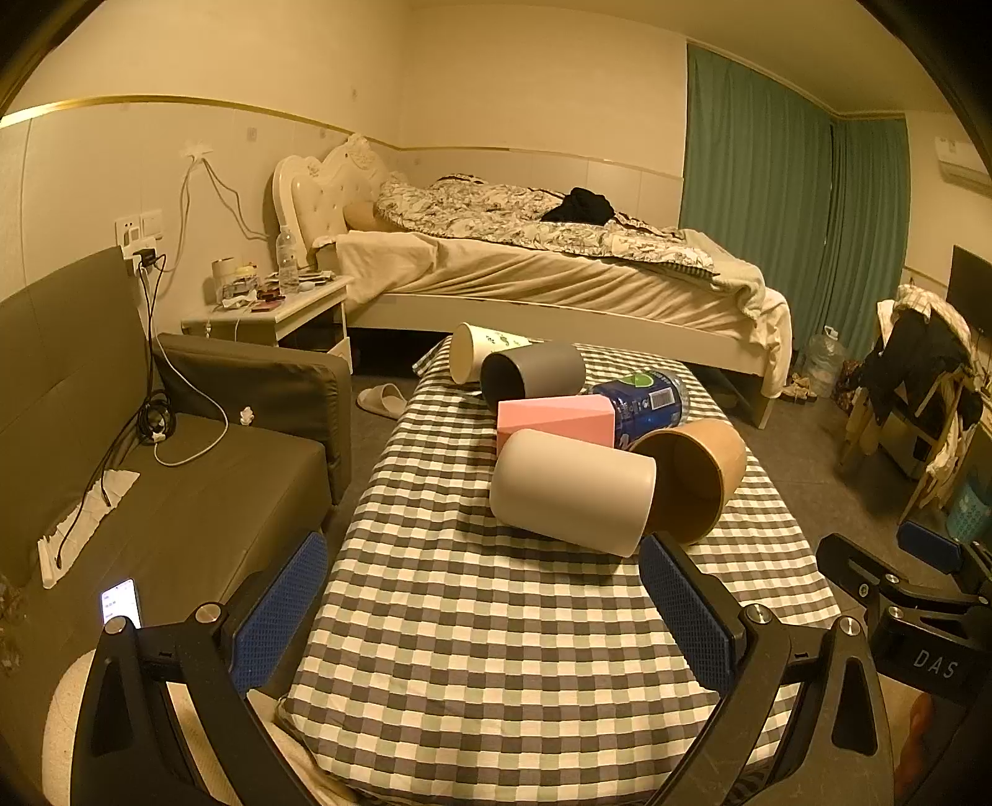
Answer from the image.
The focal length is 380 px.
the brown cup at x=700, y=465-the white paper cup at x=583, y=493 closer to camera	white paper cup
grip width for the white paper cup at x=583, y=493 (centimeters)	6.5
